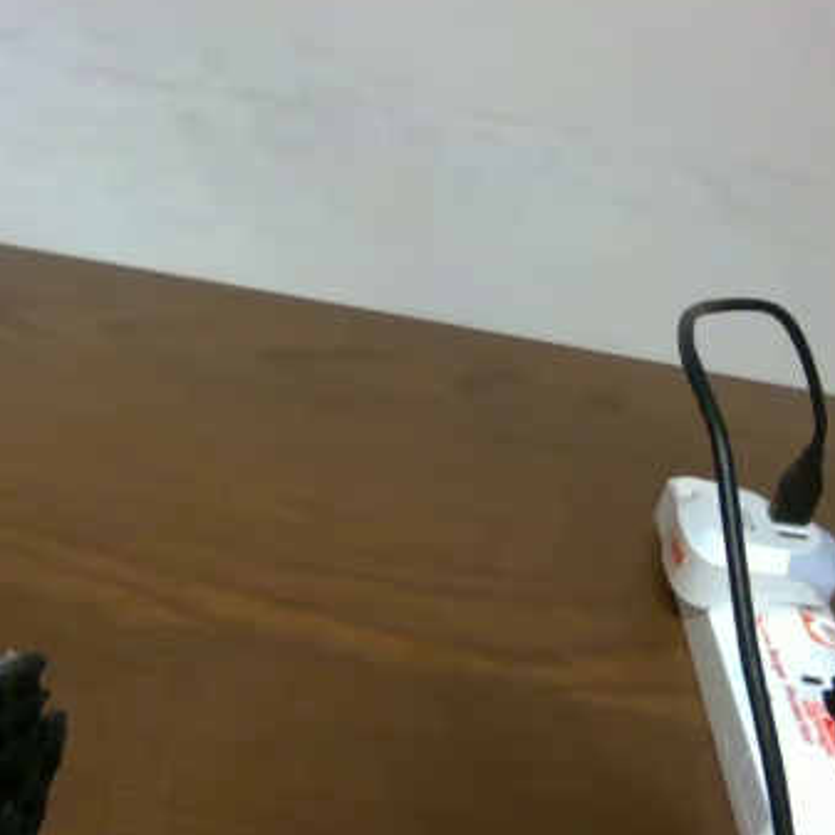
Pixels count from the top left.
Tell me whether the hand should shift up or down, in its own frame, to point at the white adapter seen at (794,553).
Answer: Down.
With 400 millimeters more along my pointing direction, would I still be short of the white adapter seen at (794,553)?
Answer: No.
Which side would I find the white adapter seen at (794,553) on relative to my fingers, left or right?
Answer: Right.
